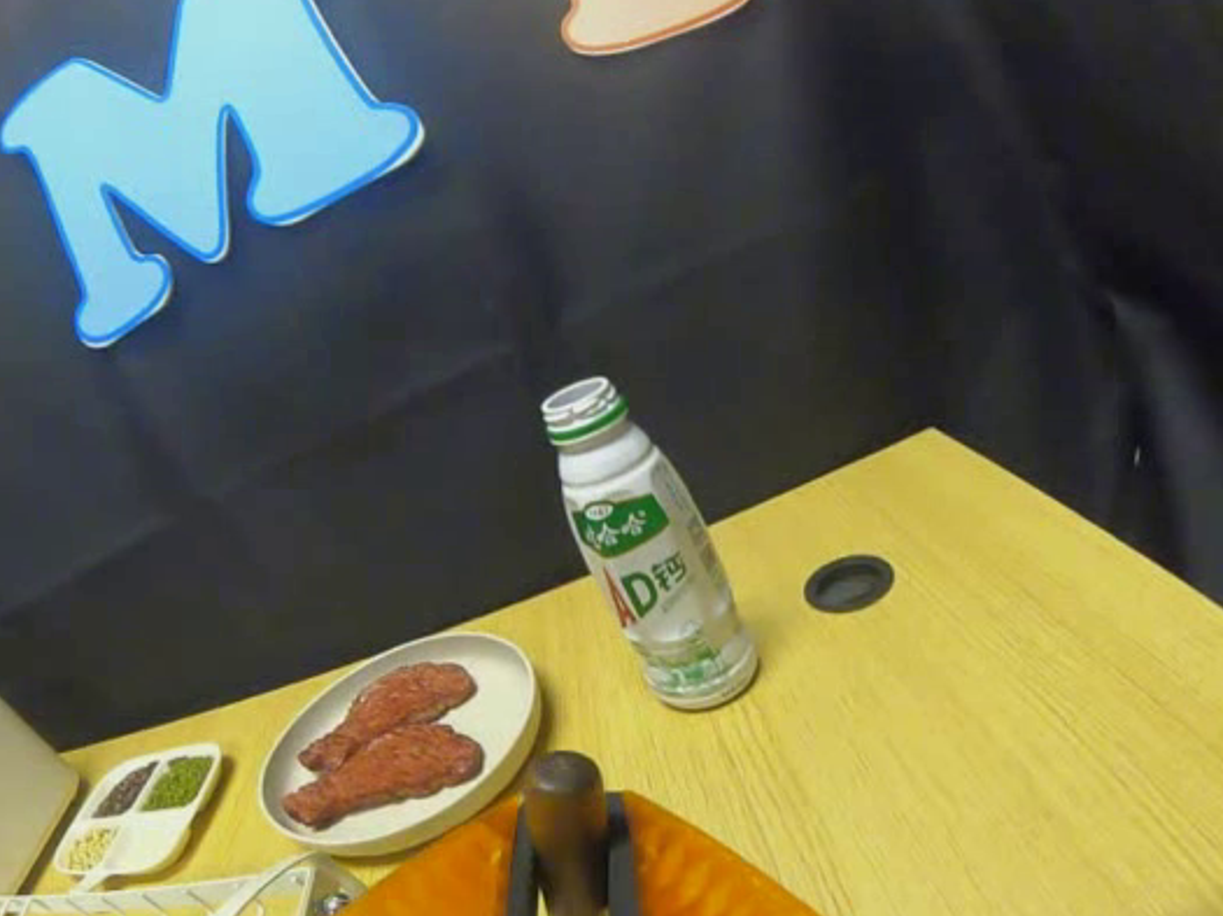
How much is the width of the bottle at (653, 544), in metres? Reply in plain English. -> From the image, the width of the bottle at (653, 544) is estimated at 0.058 metres.
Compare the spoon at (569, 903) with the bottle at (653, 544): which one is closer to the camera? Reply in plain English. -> Comparing how far the spoon at (569, 903) and the bottle at (653, 544) are from the camera, the nearer is the spoon.
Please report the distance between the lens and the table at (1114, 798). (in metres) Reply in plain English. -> Seen from the camera, the table at (1114, 798) lies at a depth of 0.209 metres.
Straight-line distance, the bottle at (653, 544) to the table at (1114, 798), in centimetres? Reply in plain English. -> Straight-line distance, the bottle at (653, 544) to the table at (1114, 798): 22.9 centimetres.
